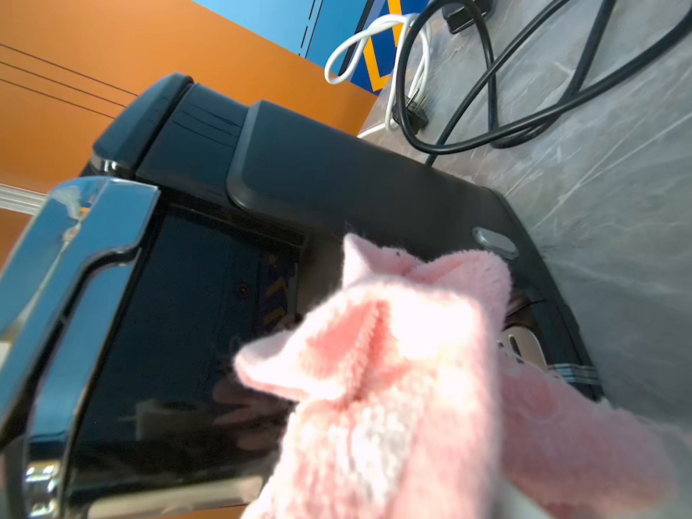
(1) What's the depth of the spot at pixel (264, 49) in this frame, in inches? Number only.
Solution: 20.5
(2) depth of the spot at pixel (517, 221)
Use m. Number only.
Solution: 0.205
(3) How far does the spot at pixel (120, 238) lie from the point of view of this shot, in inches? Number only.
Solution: 4.1
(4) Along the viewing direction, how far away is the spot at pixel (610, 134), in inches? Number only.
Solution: 6.4
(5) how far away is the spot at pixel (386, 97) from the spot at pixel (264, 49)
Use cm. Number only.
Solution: 23.0
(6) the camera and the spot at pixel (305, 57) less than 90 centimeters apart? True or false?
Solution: true
